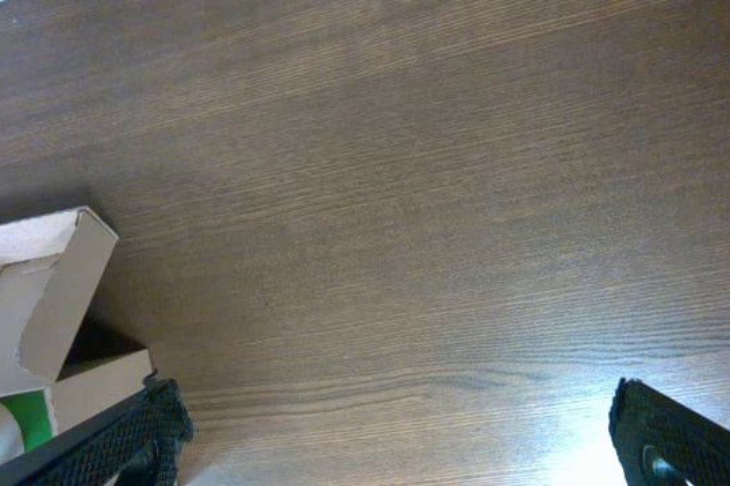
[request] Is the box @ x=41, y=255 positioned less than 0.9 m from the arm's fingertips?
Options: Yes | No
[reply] Yes
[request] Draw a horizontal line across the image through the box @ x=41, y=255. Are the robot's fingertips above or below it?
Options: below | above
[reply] below
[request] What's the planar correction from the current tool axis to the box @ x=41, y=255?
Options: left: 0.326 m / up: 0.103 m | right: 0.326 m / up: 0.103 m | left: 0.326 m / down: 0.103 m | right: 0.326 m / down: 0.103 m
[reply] left: 0.326 m / down: 0.103 m
